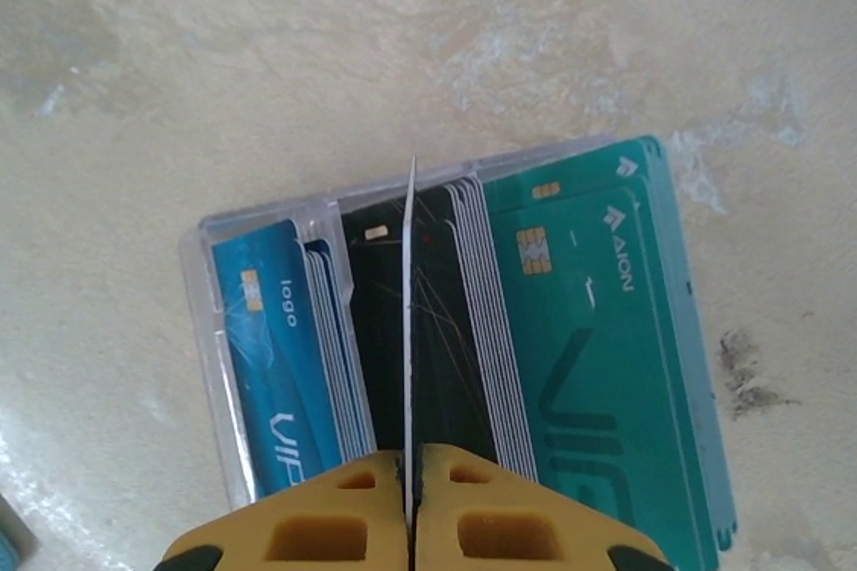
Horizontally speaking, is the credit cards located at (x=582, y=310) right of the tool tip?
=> yes
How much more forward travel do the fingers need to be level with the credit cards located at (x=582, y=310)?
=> approx. 0.047 m
